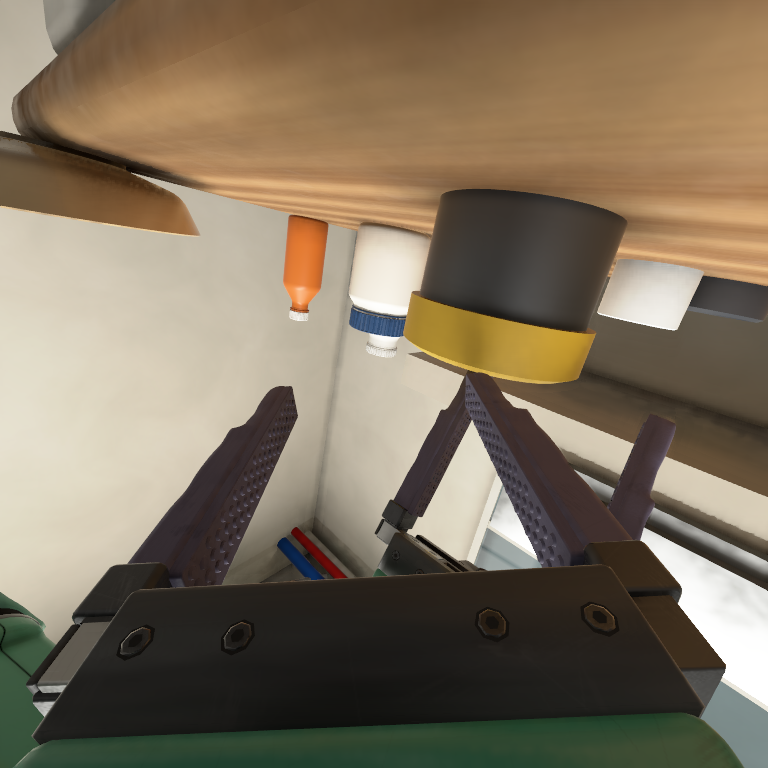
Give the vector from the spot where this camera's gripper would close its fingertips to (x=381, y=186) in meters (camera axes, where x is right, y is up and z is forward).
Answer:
(0.000, 0.122, 0.039)

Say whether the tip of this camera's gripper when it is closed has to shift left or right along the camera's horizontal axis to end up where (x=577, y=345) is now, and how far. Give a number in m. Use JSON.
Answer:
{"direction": "right", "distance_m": 0.100}

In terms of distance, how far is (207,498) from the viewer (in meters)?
0.095

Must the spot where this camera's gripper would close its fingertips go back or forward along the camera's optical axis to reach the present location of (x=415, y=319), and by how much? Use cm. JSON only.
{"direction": "forward", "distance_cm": 3.3}

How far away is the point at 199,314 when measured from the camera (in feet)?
4.063

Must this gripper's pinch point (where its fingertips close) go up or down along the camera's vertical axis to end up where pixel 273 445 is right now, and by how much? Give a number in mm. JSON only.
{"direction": "down", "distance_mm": 18}

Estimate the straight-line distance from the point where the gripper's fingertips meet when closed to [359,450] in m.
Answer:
1.682

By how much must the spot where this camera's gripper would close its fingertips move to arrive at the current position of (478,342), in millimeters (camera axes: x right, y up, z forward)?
(49, 26, 6)

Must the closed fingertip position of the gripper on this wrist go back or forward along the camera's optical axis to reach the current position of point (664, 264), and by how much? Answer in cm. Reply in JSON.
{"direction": "forward", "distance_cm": 12.3}

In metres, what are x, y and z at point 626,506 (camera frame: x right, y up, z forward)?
(0.106, -0.054, 0.154)

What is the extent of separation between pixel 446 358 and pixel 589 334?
0.242ft

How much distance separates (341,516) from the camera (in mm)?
1988

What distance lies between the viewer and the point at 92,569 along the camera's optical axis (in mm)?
1282

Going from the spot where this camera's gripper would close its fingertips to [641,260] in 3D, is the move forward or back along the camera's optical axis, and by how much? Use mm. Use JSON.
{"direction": "forward", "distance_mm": 134}

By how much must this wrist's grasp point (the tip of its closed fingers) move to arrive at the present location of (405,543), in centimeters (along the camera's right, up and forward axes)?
(1.3, -7.7, 1.4)

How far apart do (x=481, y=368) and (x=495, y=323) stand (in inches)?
0.91

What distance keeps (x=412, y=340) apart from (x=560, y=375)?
0.080m

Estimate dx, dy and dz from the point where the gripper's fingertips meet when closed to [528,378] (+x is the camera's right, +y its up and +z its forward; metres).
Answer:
(0.074, 0.008, 0.008)

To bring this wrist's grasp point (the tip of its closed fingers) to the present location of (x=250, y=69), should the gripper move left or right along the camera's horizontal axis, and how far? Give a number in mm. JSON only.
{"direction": "left", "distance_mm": 36}

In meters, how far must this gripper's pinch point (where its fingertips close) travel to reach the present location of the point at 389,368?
1.435
